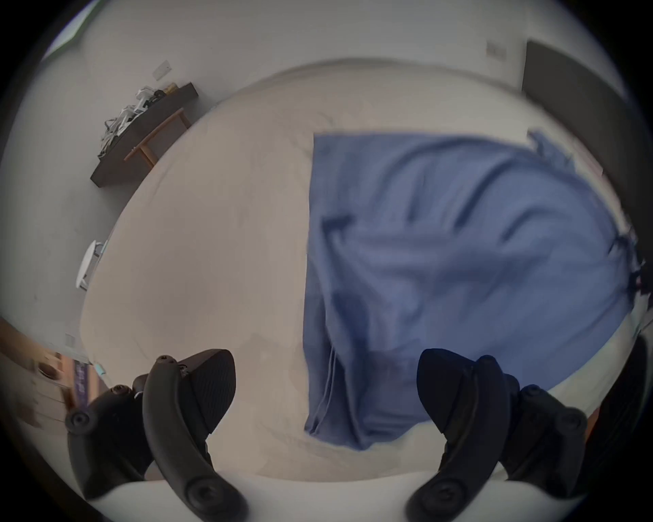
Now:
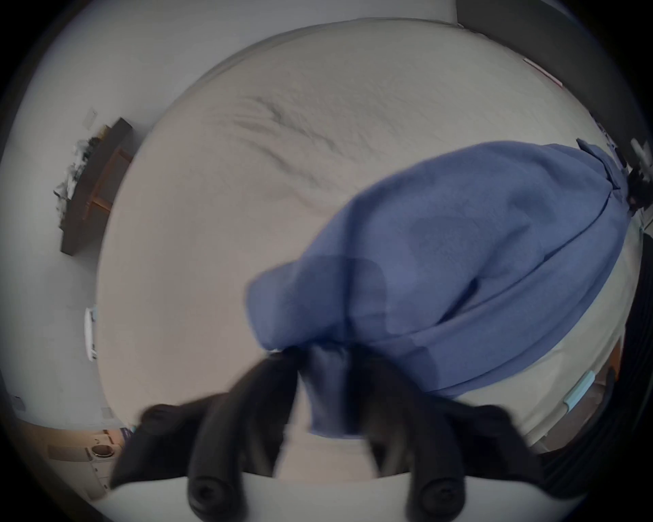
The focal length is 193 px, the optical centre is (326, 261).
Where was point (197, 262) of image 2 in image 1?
[238, 244]
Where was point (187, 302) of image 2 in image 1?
[215, 274]
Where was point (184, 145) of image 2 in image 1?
[249, 135]
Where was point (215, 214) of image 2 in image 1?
[267, 210]
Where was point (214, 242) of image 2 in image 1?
[260, 233]
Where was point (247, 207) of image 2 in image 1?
[299, 215]
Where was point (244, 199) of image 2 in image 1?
[298, 208]
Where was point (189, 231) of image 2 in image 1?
[237, 215]
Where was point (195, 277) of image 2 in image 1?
[231, 256]
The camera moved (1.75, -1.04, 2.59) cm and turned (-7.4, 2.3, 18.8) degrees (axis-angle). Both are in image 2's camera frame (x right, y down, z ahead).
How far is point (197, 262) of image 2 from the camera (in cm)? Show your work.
Match in image 1: (238, 244)
Lens distortion: too large to triangulate
Depth ≈ 16.1 cm
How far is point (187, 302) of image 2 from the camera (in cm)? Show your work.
Match in image 1: (215, 274)
Lens distortion: too large to triangulate
Depth ≈ 15.5 cm
